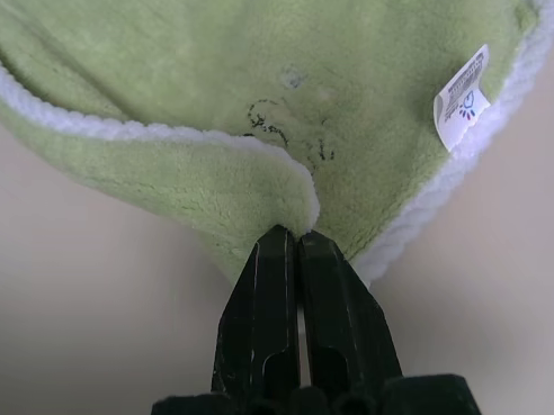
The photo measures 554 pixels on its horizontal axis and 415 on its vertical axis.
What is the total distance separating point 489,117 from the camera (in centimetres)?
16.6

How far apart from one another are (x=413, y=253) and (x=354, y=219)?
2.7cm

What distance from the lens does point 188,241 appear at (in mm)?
176

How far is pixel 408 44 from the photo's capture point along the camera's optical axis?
0.589ft

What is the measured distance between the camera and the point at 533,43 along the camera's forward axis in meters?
0.175

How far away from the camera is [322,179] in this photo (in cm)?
16.0

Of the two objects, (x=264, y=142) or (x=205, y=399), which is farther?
(x=264, y=142)

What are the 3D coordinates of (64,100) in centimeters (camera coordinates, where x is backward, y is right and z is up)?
(-17.5, -8.7, 4.4)

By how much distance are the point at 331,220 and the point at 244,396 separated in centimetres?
8.9

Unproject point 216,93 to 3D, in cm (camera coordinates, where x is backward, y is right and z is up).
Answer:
(-17.7, -2.4, 4.6)

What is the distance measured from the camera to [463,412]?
65 millimetres

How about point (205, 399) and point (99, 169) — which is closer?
point (205, 399)

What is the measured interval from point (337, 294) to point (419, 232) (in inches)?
3.01

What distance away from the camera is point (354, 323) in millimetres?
86

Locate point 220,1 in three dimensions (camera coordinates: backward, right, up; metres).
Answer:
(-0.189, -0.024, 0.088)

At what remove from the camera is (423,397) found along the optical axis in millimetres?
67

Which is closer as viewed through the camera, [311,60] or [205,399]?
[205,399]

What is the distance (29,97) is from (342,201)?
13.2cm

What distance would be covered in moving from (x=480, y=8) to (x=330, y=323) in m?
0.150

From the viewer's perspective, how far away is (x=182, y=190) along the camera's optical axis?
155 millimetres

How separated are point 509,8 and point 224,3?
0.370ft
